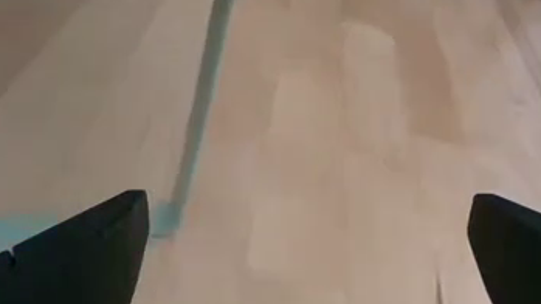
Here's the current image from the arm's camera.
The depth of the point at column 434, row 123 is 37 cm.
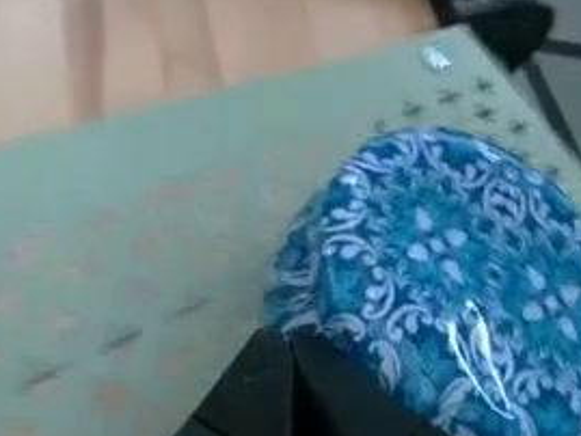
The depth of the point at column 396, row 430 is 7 cm.
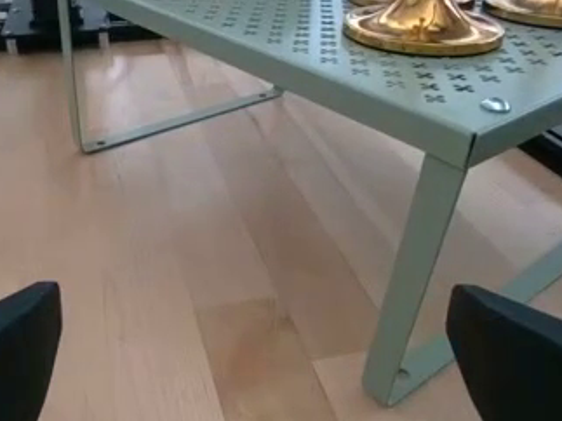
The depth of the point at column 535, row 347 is 9 cm.
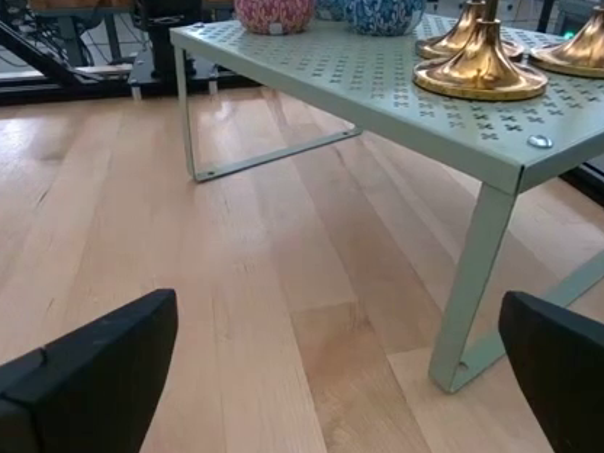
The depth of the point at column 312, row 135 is 55 cm.
